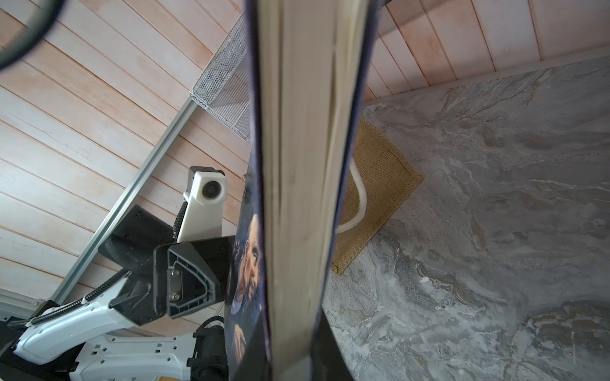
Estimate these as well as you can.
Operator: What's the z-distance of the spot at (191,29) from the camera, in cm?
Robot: I'd say 58.7 cm.
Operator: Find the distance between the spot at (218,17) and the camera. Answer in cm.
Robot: It's roughly 60.2 cm from the lens.
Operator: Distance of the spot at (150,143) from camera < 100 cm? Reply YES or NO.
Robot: YES
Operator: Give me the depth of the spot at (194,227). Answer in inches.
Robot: Close to 8.9 in.
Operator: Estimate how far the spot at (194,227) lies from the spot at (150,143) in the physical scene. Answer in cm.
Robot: Roughly 51.2 cm in a straight line.
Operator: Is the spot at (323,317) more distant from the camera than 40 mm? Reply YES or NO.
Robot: YES
